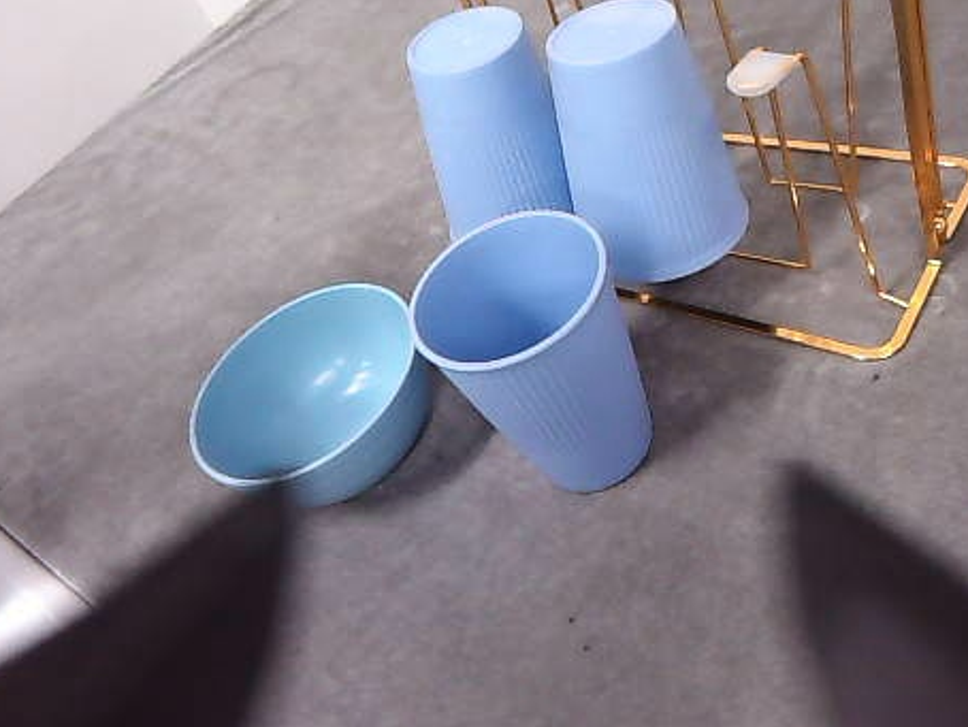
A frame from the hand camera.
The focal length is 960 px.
(1) To bring the cup to the bowl near (316, 401), is the motion to the right or to the left in the image?
Solution: Left.
(2) Would the cup be too wide to fit between fingers spread 4 inches apart? Write 1 for yes and 0 for no.
Solution: 0
